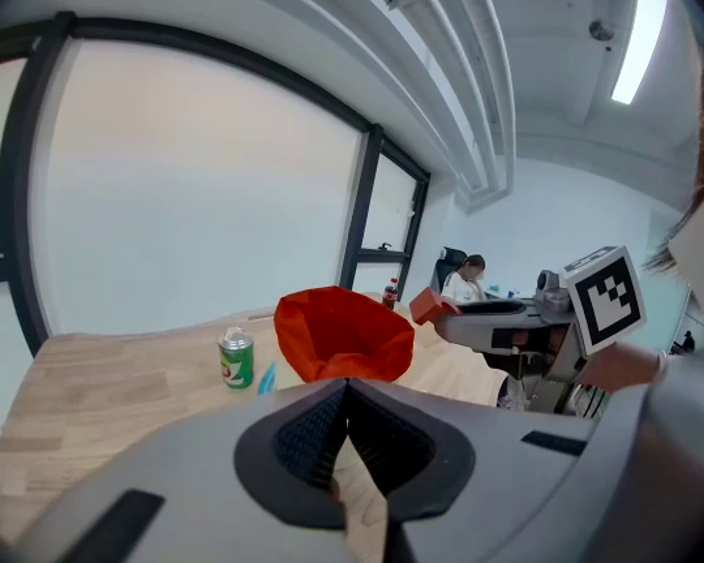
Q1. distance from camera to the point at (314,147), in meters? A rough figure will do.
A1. It's roughly 0.9 meters from the lens.

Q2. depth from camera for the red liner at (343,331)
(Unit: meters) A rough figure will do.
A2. Its depth is about 0.3 meters.

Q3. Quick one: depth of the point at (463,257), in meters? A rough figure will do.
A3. 1.9 meters from the camera.

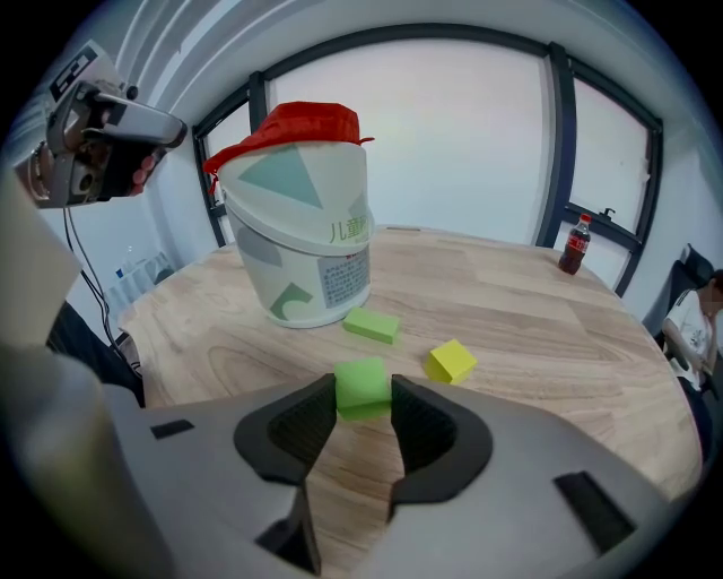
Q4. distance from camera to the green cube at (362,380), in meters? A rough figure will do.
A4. It's roughly 0.1 meters from the lens.

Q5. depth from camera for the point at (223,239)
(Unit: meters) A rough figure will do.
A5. Its depth is about 1.4 meters.

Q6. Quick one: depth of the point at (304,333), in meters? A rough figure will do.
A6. 0.2 meters from the camera.

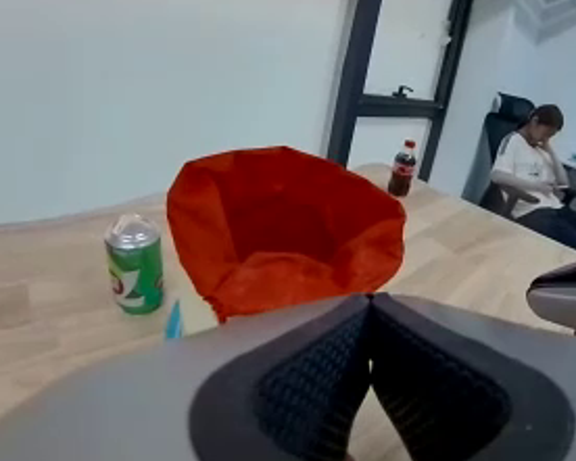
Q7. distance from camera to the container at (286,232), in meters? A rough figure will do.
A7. It's roughly 0.3 meters from the lens.

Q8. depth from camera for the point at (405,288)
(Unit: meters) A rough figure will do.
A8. Its depth is about 0.5 meters.

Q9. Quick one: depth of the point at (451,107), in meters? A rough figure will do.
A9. 1.7 meters from the camera.

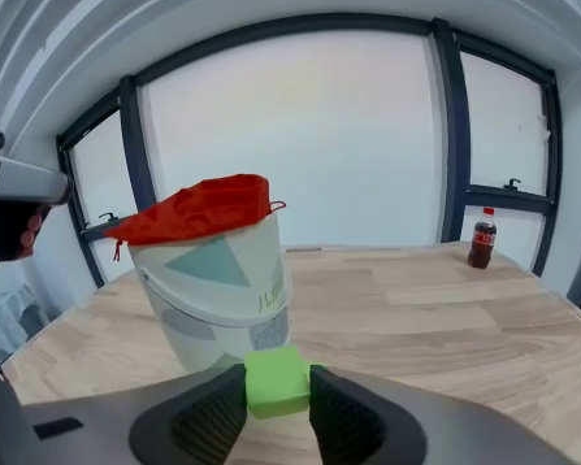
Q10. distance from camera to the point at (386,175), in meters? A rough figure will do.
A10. It's roughly 0.9 meters from the lens.

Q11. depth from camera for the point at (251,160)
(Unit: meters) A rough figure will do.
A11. Its depth is about 1.0 meters.

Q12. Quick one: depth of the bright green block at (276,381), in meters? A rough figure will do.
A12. 0.1 meters from the camera.

